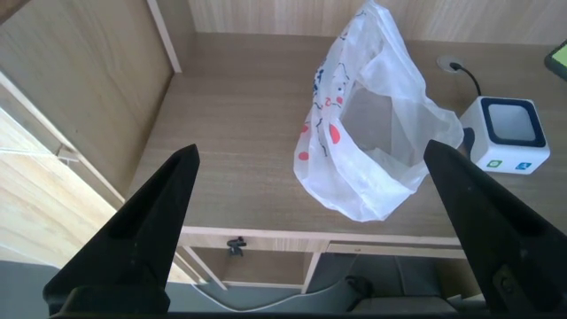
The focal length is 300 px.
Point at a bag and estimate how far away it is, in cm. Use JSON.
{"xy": [375, 120], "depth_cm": 52.2}
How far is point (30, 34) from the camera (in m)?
0.296
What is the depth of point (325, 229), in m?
0.417
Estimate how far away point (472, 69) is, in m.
0.618
